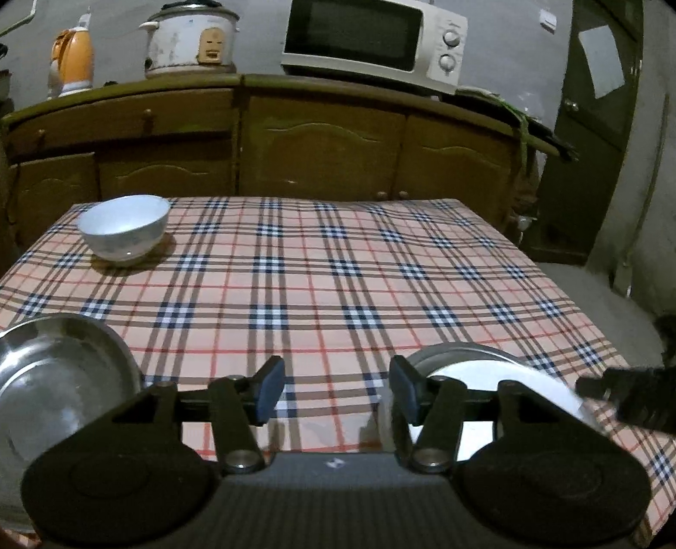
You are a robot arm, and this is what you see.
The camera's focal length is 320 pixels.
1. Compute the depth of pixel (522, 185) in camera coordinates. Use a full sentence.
The photo places pixel (522, 185) at a depth of 38.9 inches.
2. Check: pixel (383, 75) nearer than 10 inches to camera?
No.
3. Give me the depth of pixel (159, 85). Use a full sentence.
Along the camera's viewing axis, pixel (159, 85) is 22.0 inches out.
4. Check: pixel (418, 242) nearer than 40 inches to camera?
Yes.
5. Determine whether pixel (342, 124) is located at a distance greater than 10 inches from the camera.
Yes.
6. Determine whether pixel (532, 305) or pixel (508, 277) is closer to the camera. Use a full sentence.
When pixel (532, 305) and pixel (508, 277) are compared by distance to the camera, the closer is pixel (532, 305).
